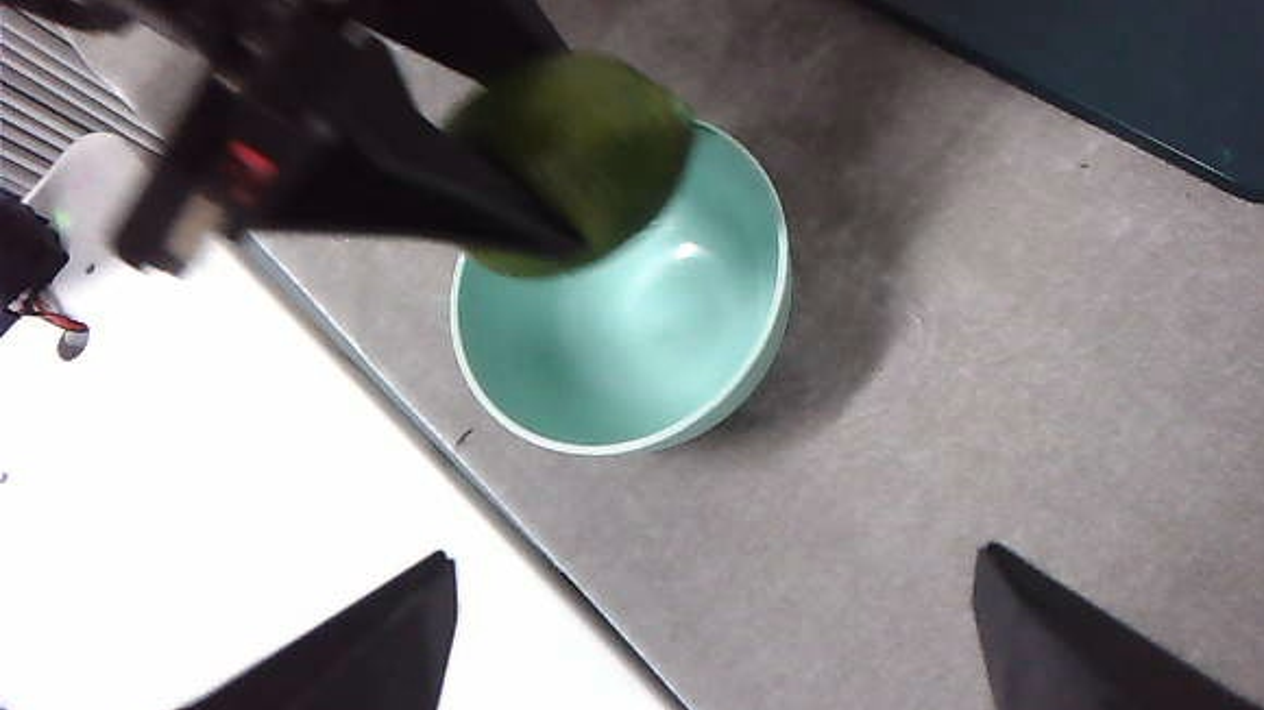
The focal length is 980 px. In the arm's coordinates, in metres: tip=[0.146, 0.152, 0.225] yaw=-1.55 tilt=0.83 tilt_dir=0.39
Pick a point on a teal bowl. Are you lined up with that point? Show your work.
Teal bowl: pixel (622, 356)
Going straight down, the gripper lands at: (953, 678)
Error right in the image: about -0.112 m
Error up in the image: about 0.114 m
Image right, in the arm's axes = (cos(yaw), sin(yaw)) = (cos(-1.55), sin(-1.55)) = (0.021, -1.000)
Image up, in the arm's axes = (-sin(yaw), cos(yaw)) = (1.000, 0.021)
Move = error right * image right + error up * image up = -0.112 * (0.021, -1.000) + 0.114 * (1.000, 0.021) = (0.112, 0.114) m
Target = tip + move = (0.146, 0.152) + (0.112, 0.114) = (0.258, 0.266) m
Length of the move = sqrt(0.112^2 + 0.114^2) = 0.160 m
Lined up (within 0.02 m)? 0.160 >= 0.02, so no
